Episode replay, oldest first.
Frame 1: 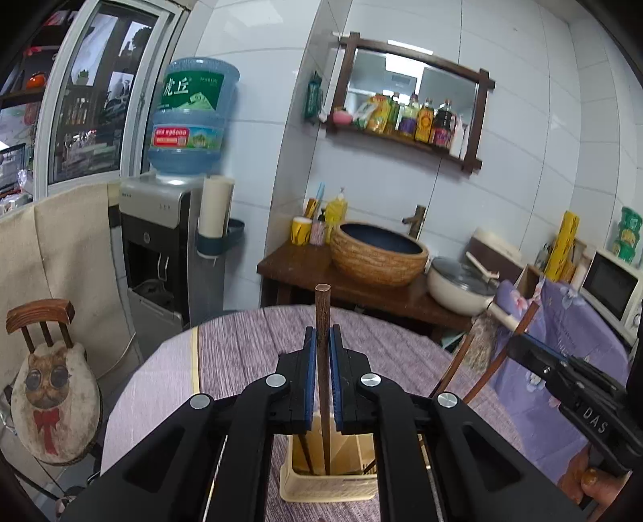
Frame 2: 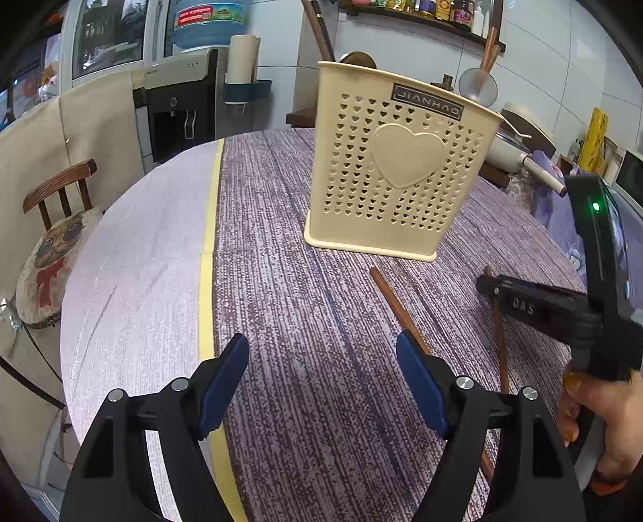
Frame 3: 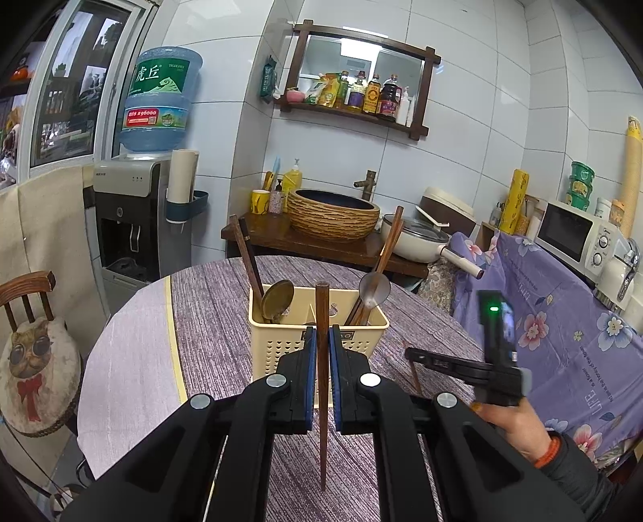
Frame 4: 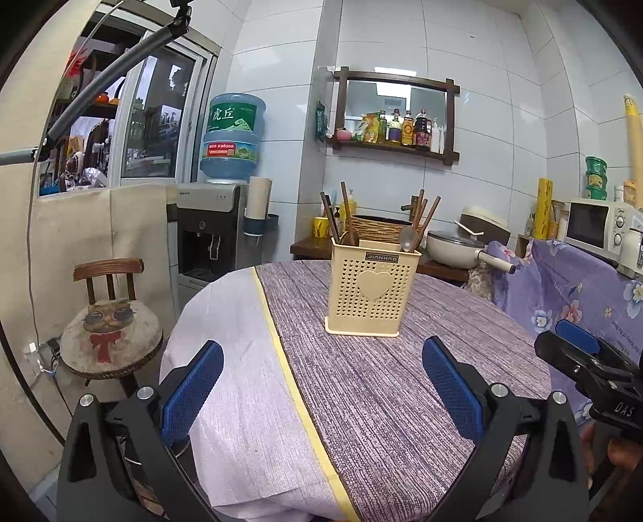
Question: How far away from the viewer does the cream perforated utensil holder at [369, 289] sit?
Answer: Depth: 381 millimeters.

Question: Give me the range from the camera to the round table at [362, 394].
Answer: About 273 millimeters from the camera.

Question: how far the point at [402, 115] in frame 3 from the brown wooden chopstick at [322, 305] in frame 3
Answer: roughly 1175 millimeters

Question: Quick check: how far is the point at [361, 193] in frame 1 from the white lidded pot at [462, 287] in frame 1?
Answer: Around 633 millimeters.

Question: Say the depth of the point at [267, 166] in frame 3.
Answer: 1158 millimeters, roughly.

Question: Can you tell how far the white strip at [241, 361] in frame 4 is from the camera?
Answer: Depth: 305 millimeters.

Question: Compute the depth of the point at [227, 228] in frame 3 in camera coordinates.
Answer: Depth: 854 millimeters.

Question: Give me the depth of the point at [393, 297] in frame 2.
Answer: Estimated at 181 millimeters.

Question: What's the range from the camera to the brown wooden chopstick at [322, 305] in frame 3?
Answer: That's 115 millimeters.

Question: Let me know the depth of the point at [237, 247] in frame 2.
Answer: Somewhere near 204 millimeters.

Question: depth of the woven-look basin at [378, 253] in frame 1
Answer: Its depth is about 751 millimeters.

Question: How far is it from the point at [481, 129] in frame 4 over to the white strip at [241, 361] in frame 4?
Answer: It comes to 1622 millimeters.

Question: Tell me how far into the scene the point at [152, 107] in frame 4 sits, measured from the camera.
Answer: Depth: 706 millimeters.

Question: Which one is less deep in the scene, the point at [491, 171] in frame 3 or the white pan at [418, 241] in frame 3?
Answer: Should be the white pan at [418, 241] in frame 3.

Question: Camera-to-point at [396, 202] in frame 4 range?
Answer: Approximately 1331 millimeters.

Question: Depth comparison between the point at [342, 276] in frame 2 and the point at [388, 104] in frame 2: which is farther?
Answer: My answer is the point at [342, 276] in frame 2.

